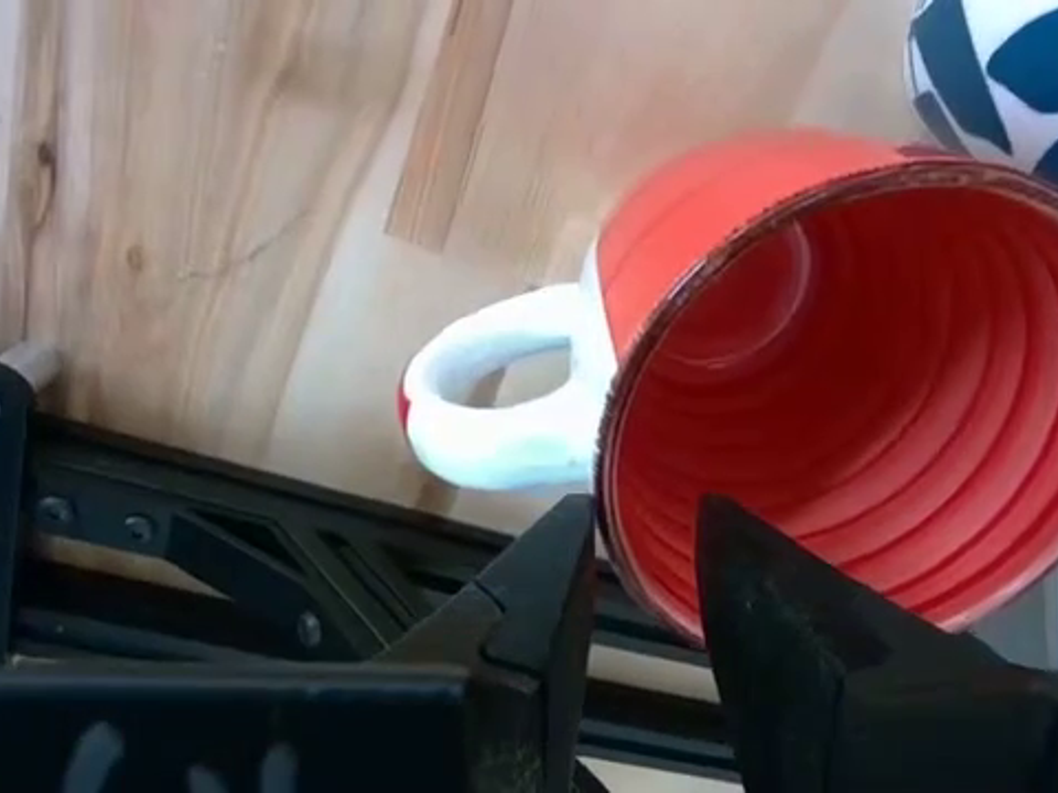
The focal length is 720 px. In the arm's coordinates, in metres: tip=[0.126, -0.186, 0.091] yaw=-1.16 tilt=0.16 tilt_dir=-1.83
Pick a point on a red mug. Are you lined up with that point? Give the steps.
Red mug: at (873, 377)
Spot straight below the gripper: (580, 312)
Error right in the image ≈ 0.054 m
Error up in the image ≈ 0.006 m (measured in the arm's xy plane; from this camera angle, the point appears below the landing spot)
Image right, in the arm's axes = (cos(yaw), sin(yaw)) = (cos(-1.16), sin(-1.16)) = (0.399, -0.917)
Image up, in the arm's axes = (-sin(yaw), cos(yaw)) = (0.917, 0.399)
Move = error right × image right + error up × image up = 0.054 × (0.399, -0.917) + 0.006 × (0.917, 0.399) = (0.027, -0.047) m
Goal = tip + move = (0.126, -0.186) + (0.027, -0.047) = (0.153, -0.233) m
Distance to move = √(0.027² + (-0.047)²) = 0.054 m
Lined up (within 0.02 m)? 0.054 ≥ 0.02, so no
